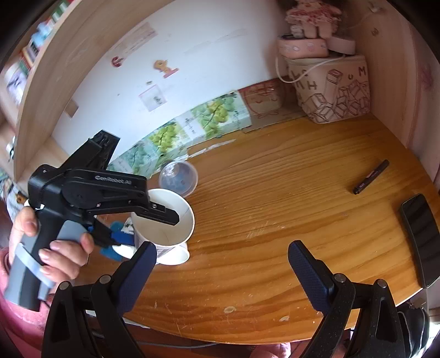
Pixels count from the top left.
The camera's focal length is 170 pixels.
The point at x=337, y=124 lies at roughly 0.315 meters from the camera.
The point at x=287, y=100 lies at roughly 0.428 meters from the camera.
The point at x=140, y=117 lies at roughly 0.466 meters from the camera.
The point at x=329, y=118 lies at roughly 0.318 meters from the camera.
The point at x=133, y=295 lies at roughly 0.071 meters from the camera.
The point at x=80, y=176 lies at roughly 0.112 meters from the camera.
